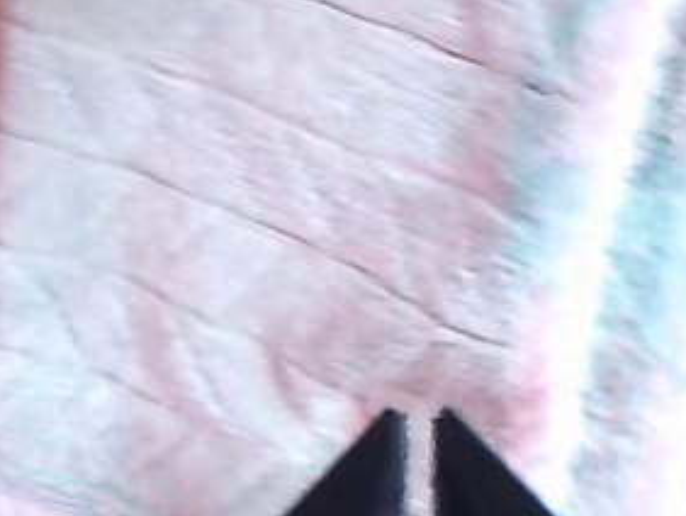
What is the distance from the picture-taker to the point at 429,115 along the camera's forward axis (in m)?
0.180

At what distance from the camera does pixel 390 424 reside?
12.6 centimetres

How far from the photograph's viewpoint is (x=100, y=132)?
211 millimetres

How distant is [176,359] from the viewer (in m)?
0.213

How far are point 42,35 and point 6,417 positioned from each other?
0.278ft

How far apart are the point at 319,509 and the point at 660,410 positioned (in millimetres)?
90

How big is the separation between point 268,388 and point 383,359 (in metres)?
0.025

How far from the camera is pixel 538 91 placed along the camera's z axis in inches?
6.71

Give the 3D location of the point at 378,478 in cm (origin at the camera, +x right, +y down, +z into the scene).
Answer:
(0.4, 2.2, 11.1)

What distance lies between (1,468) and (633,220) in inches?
6.02

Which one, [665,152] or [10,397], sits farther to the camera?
[10,397]

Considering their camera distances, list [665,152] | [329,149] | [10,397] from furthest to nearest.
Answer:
[10,397], [329,149], [665,152]

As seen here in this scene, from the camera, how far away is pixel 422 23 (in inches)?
6.98

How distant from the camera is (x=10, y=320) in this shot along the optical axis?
0.239m

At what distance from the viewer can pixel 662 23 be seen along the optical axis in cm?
16.0

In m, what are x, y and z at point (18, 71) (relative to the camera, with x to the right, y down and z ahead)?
(-0.064, -0.037, 0.221)

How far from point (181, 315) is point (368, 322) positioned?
0.129 ft

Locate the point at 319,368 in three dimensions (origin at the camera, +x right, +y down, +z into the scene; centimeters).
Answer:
(-0.4, 2.0, 20.1)

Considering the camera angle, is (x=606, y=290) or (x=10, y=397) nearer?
(x=606, y=290)

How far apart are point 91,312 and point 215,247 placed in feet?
0.110

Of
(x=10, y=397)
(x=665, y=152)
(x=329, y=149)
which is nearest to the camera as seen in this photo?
(x=665, y=152)

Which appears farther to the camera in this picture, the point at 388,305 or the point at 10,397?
the point at 10,397

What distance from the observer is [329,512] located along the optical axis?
103mm
